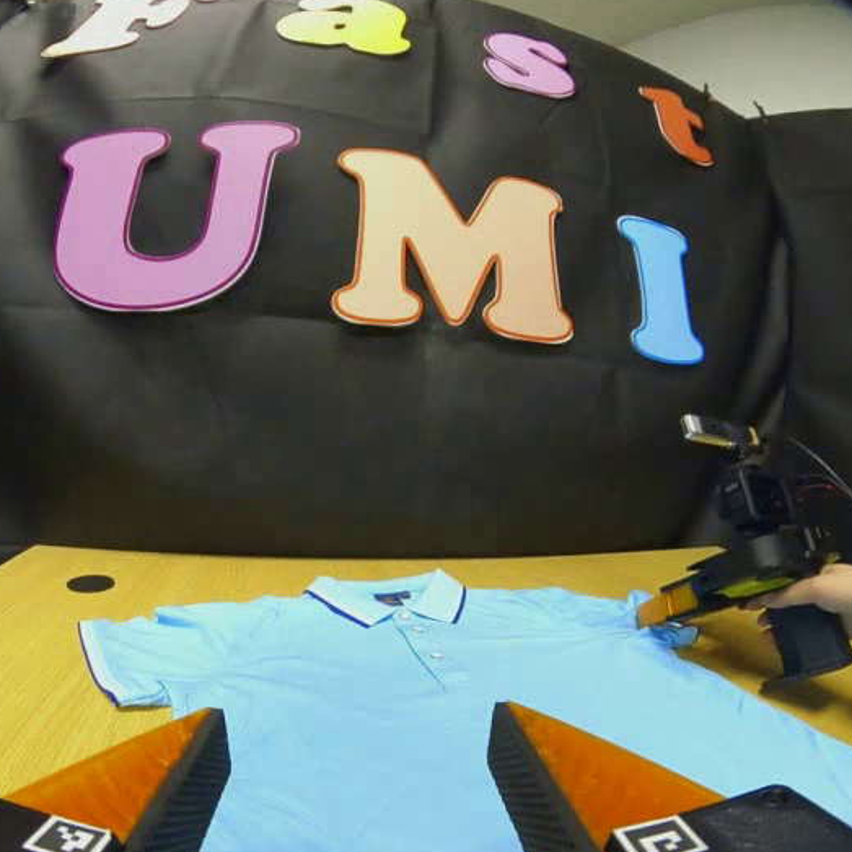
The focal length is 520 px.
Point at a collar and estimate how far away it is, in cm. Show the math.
Position in the image: (435, 601)
Opposite edges: (323, 601), (465, 596)
Apparent size = √((465 − 323)² + (601 − 596)²) = 142 px
Actual size ≈ 14.4 cm
Distance = focal length × actual size ÷ apparent size = 520 × 14.4 ÷ 142 = 52.7 cm
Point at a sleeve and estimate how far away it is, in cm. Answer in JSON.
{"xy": [160, 654], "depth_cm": 36.5}
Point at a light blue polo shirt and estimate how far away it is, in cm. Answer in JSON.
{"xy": [355, 670], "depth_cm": 37.1}
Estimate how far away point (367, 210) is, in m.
0.578
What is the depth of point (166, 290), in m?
0.547
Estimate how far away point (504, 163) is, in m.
0.591
